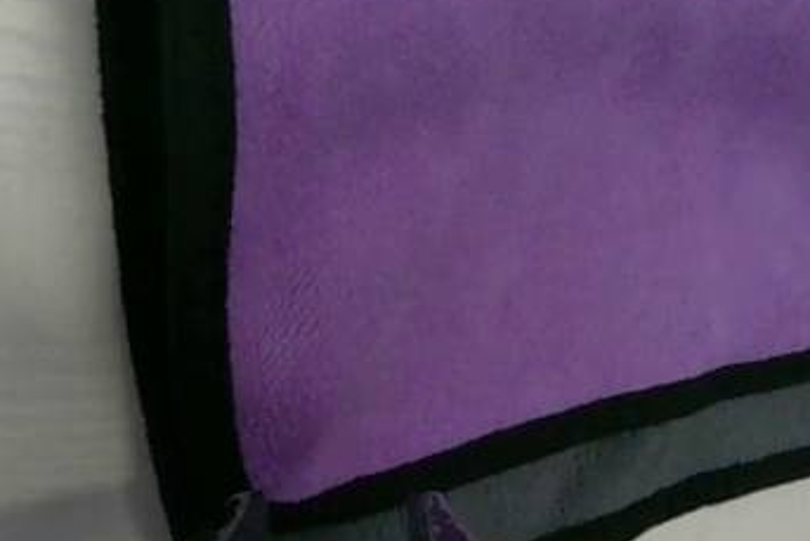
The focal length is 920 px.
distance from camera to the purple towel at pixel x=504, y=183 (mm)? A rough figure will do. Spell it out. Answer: One hundred eighty-nine millimetres
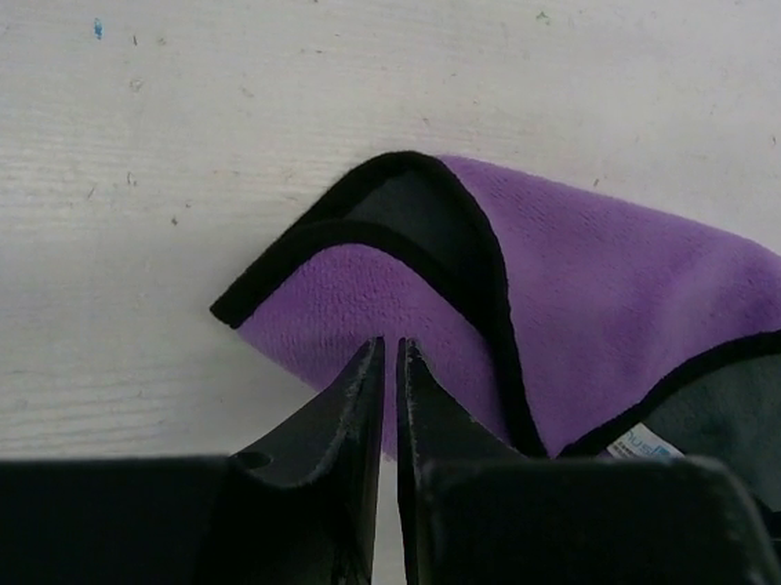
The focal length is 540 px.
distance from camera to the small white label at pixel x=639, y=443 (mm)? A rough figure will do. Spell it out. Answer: Two hundred twenty-five millimetres
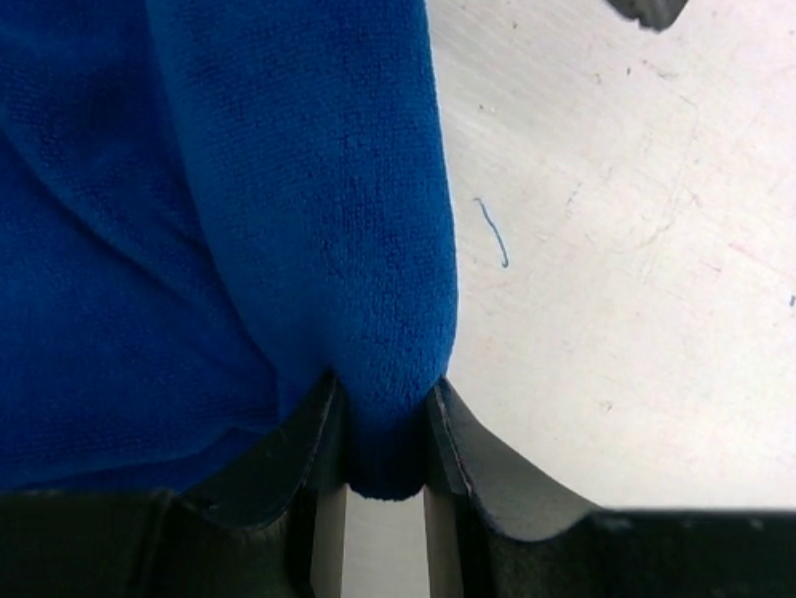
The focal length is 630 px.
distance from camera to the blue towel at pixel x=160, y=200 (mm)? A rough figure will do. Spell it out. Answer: One hundred fifty-five millimetres
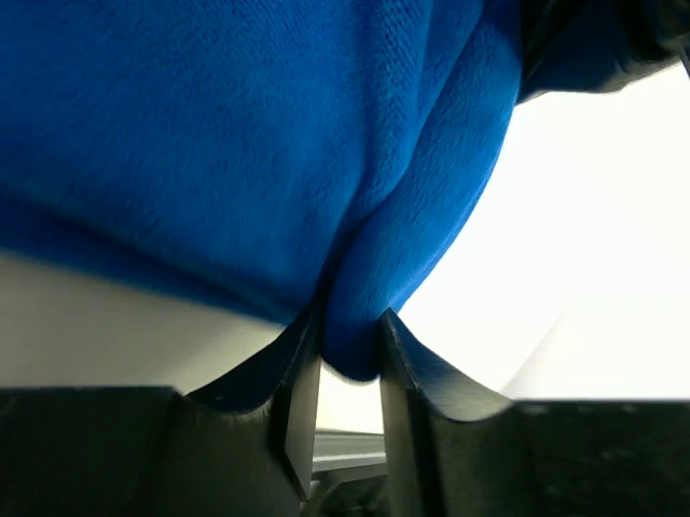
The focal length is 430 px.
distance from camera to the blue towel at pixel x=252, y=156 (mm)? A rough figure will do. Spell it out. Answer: One hundred millimetres
